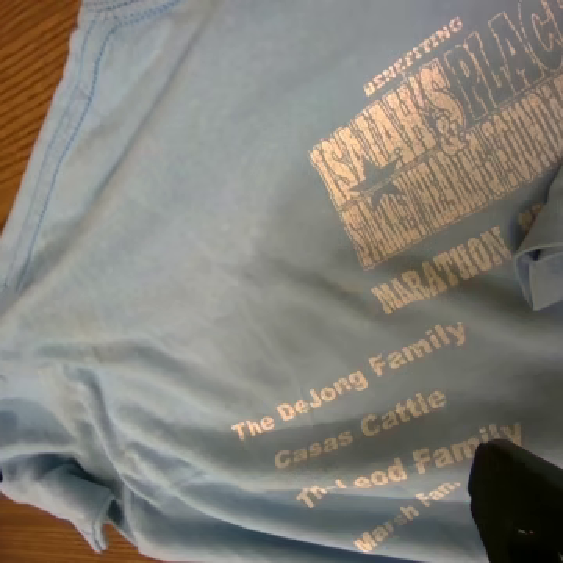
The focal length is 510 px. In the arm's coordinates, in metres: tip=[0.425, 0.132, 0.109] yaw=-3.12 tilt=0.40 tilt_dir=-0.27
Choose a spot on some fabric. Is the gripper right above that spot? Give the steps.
Fabric: pixel (365, 260)
Where the gripper would land: (347, 283)
Gap right in the image ≈ 0.006 m
Gap up in the image ≈ 0.011 m
Image right, in the arm's axes = (cos(yaw), sin(yaw)) = (cos(-3.12), sin(-3.12)) = (-1.000, -0.022)
Image up, in the arm's axes = (-sin(yaw), cos(yaw)) = (0.022, -1.000)
Move = gap right · image right + gap up · image up = 0.006 · (-1.000, -0.022) + 0.011 · (0.022, -1.000) = (-0.006, -0.011) m
Target = tip + move = (0.425, 0.132) + (-0.006, -0.011) = (0.419, 0.121) m
Distance to move = √((-0.006)² + (-0.011)²) = 0.013 m
Lined up (within 0.02 m)? 0.013 < 0.02, so yes
